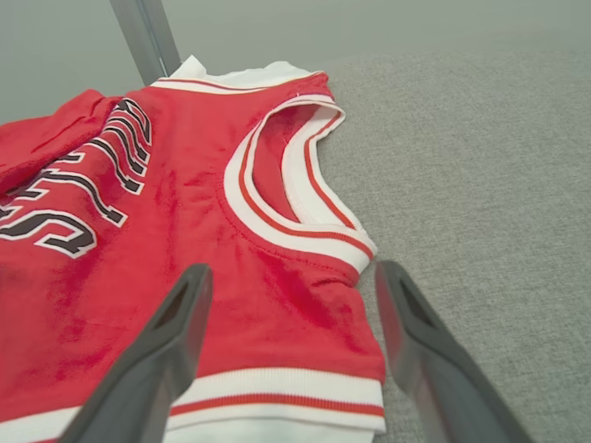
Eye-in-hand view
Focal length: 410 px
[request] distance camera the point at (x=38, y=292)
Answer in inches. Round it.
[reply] 7 in
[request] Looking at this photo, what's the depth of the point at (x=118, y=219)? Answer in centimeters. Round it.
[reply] 22 cm
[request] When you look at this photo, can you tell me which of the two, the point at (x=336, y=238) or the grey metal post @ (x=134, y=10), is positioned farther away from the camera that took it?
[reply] The grey metal post @ (x=134, y=10)
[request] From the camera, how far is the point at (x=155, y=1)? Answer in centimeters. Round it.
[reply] 63 cm
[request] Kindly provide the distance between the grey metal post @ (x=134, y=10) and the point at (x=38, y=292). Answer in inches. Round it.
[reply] 24 in
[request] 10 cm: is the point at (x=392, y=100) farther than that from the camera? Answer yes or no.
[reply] Yes
